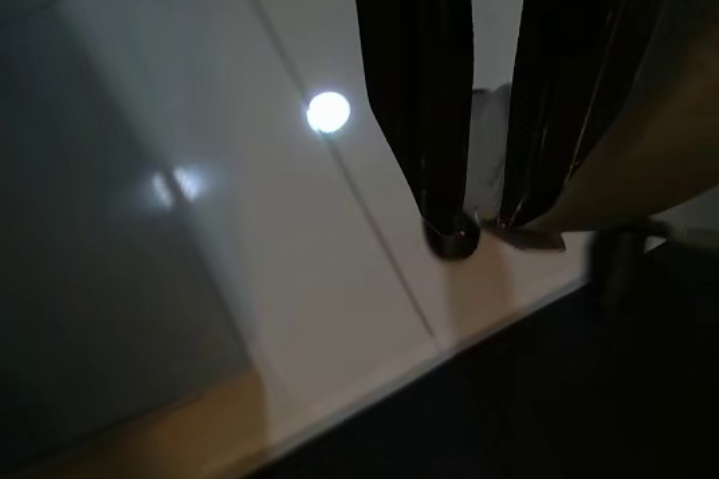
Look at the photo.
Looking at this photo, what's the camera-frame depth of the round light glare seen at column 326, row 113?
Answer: ~67.3 centimetres.
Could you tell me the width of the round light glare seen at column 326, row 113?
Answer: ~5.5 centimetres.
